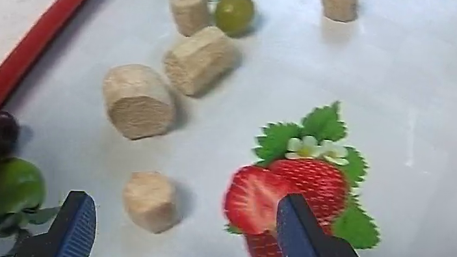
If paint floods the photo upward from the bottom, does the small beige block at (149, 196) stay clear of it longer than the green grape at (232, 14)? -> no
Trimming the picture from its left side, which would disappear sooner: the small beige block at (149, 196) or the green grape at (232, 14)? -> the small beige block
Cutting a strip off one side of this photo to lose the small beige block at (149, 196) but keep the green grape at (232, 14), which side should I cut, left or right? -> left
